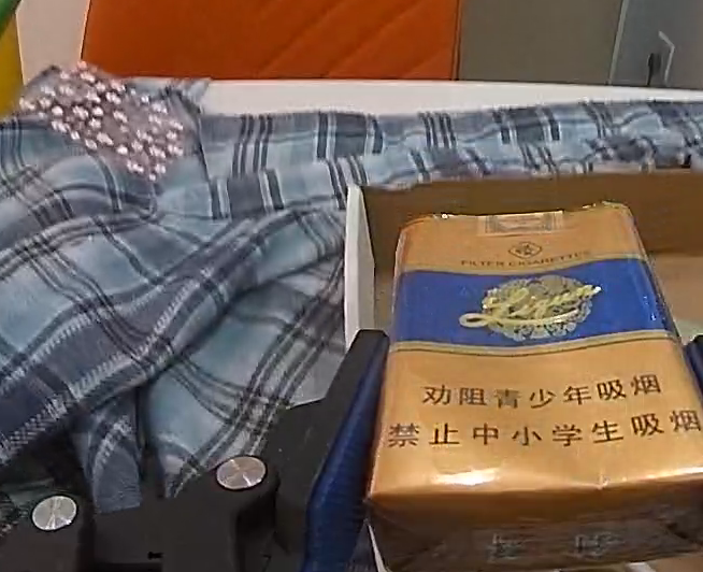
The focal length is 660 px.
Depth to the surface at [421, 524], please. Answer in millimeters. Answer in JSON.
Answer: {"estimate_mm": 88}
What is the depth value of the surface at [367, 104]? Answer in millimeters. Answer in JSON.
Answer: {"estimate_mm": 370}
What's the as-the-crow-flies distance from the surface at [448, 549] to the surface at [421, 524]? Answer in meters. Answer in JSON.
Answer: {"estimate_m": 0.008}
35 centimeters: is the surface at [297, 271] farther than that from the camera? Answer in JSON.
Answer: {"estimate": false}
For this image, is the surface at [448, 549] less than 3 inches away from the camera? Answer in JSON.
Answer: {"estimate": false}
